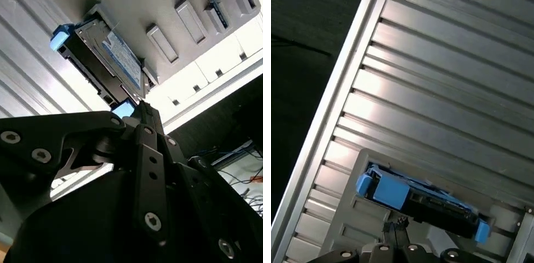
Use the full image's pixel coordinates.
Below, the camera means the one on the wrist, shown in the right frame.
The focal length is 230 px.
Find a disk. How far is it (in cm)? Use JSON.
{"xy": [421, 199], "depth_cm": 19.7}
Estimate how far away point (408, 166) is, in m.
0.34
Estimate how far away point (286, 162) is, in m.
1.14
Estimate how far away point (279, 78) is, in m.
1.14
